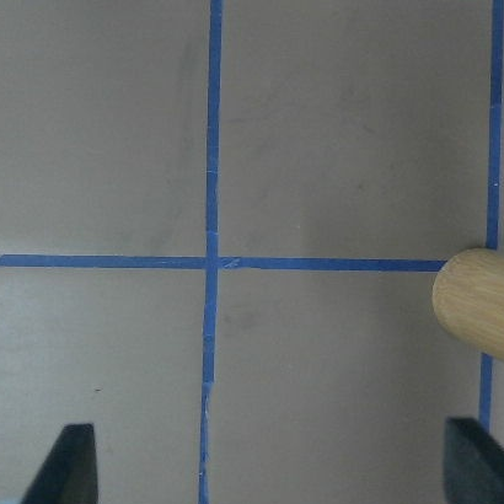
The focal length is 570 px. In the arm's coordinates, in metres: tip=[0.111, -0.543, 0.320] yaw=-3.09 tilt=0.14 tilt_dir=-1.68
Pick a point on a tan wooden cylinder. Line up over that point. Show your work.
Tan wooden cylinder: pixel (482, 287)
Going straight down, the gripper lands at: (231, 305)
Error right in the picture ≈ 0.175 m
Error up in the picture ≈ 0.017 m
Picture right, in the arm's axes = (cos(yaw), sin(yaw)) = (cos(-3.09), sin(-3.09)) = (-0.999, -0.052)
Picture up, in the arm's axes = (-sin(yaw), cos(yaw)) = (0.052, -0.999)
Move = error right × picture right + error up × picture up = 0.175 × (-0.999, -0.052) + 0.017 × (0.052, -0.999) = (-0.174, -0.026) m
New position = tip + move = (0.111, -0.543) + (-0.174, -0.026) = (-0.063, -0.569) m
Length of the move = √((-0.174)² + (-0.026)²) = 0.176 m
Lined up already (within 0.02 m)? 0.176 ≥ 0.02, so no
